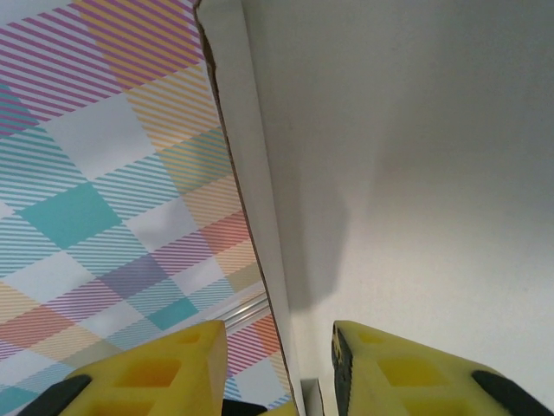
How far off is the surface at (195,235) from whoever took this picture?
57.0 cm
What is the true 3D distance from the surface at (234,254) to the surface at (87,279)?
25.2 cm
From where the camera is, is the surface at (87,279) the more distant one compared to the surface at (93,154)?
yes
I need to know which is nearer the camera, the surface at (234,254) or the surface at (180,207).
the surface at (180,207)
